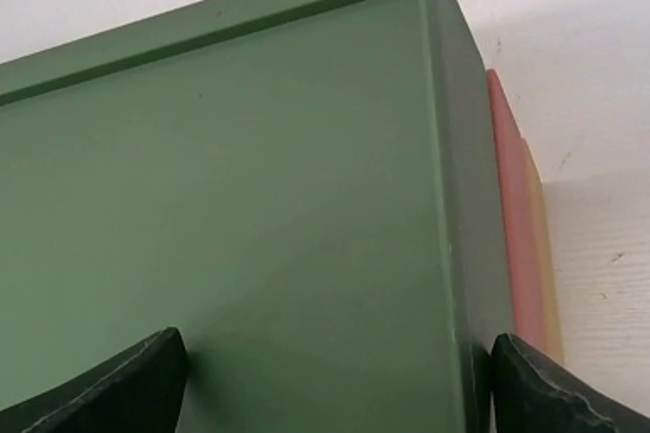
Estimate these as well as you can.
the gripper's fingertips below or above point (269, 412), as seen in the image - Above
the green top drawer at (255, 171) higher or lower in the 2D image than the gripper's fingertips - Higher
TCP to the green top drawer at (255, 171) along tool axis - 3.0 centimeters
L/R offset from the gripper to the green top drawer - Left 1.9 centimeters
